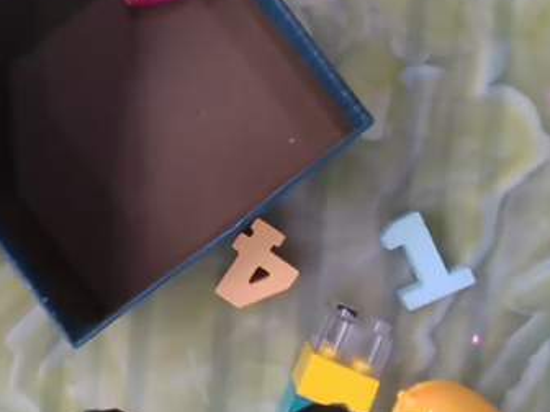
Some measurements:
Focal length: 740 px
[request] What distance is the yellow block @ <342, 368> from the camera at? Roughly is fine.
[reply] 13 inches.
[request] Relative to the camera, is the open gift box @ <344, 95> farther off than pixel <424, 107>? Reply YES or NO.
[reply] NO.
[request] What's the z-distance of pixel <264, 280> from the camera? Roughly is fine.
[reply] 13 inches.
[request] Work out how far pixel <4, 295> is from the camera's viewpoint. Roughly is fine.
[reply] 14 inches.
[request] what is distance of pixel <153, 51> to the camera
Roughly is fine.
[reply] 14 inches.
